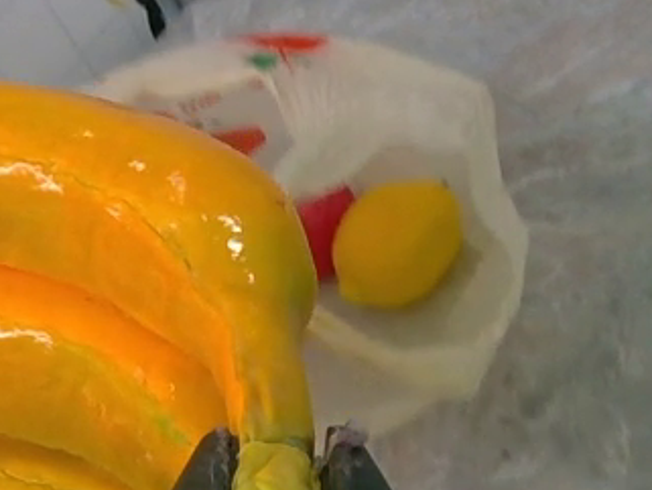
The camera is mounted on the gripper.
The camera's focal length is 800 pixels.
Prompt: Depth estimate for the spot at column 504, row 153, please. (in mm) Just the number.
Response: 531

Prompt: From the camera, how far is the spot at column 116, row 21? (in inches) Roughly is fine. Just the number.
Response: 34

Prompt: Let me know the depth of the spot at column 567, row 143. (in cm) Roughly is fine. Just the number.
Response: 52

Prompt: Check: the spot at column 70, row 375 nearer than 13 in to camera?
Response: yes

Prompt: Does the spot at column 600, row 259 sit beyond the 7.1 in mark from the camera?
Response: yes

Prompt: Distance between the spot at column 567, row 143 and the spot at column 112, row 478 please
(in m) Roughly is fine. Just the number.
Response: 0.43

